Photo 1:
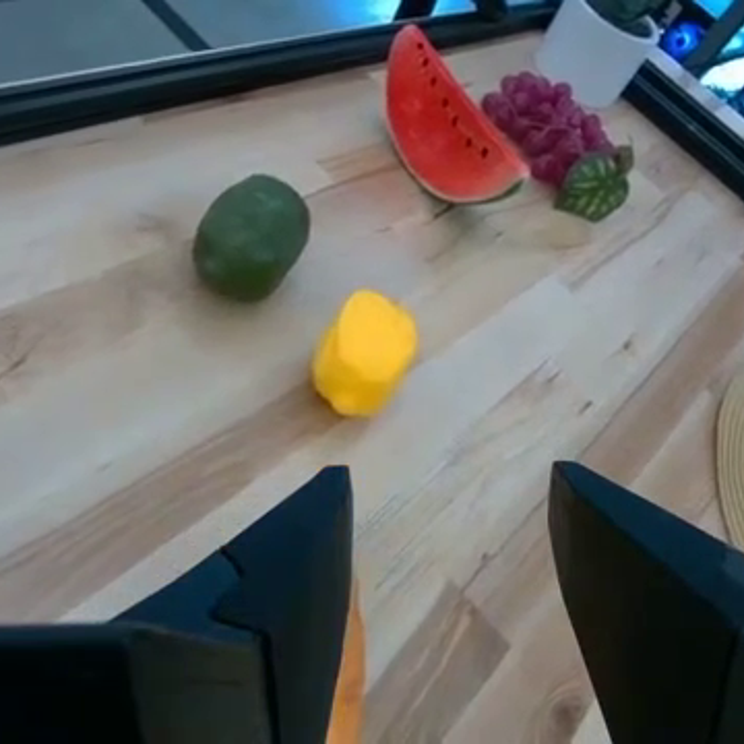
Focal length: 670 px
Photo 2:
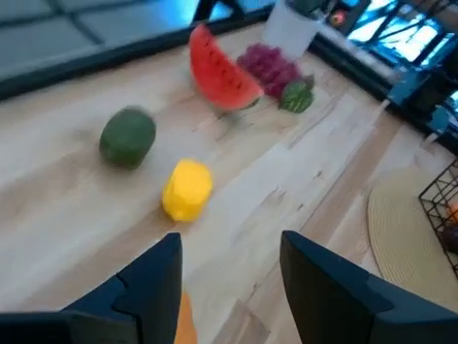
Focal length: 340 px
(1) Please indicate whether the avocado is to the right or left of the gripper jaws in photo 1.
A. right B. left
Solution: B. left
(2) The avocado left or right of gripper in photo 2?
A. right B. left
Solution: B. left
